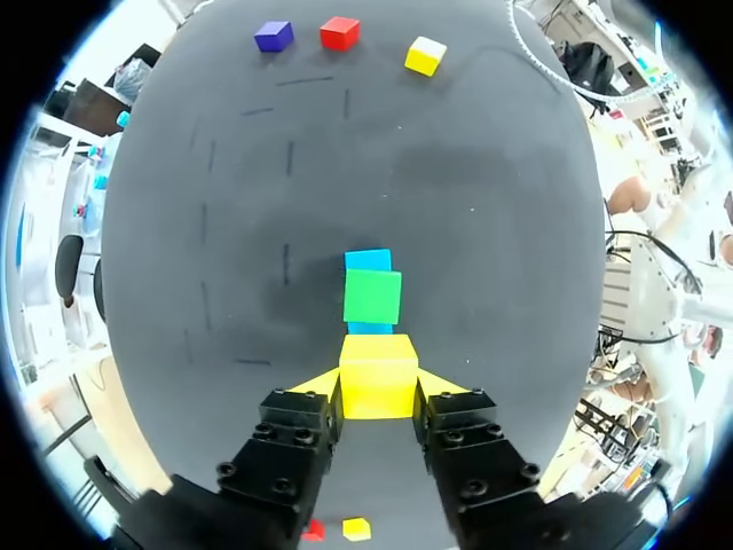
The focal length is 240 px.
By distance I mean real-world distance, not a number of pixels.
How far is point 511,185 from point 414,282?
0.137 meters

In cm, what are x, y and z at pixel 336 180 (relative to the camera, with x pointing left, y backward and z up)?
(3.4, -18.2, 8.1)

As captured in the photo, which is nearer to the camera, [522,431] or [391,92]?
[391,92]

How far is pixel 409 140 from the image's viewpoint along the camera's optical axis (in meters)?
0.184

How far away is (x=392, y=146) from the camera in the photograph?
183 mm

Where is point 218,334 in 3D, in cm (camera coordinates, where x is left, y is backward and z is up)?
(14.6, -18.2, -4.9)

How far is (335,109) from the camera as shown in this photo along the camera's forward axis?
175 millimetres

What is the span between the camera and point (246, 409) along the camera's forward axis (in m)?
0.191

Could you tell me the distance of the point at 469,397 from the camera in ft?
0.264

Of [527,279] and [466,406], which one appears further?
[527,279]

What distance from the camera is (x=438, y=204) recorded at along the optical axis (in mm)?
191

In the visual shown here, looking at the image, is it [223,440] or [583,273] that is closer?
[223,440]

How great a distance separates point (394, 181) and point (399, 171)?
1.0cm

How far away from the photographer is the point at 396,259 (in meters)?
0.191

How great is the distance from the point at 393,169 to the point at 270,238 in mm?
116

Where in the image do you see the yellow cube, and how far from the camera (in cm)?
[377, 369], 9.7 cm

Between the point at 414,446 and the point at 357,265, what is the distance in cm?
20.0

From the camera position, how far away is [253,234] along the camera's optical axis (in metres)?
0.179
